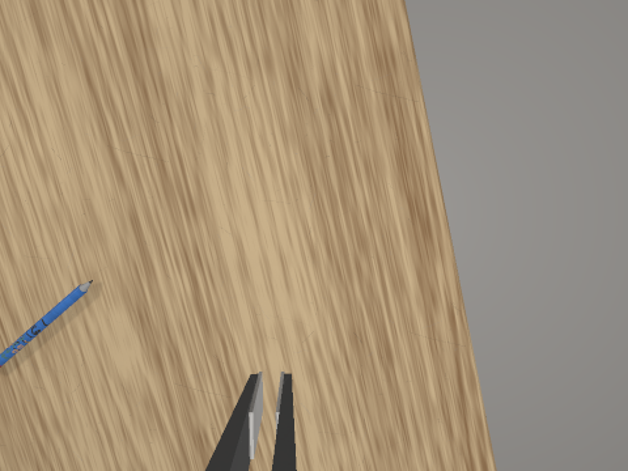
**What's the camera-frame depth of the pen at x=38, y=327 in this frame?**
27.2cm

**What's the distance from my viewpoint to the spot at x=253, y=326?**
27.9cm

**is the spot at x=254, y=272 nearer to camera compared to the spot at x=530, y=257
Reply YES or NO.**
YES

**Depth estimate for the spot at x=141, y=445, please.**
28.9cm

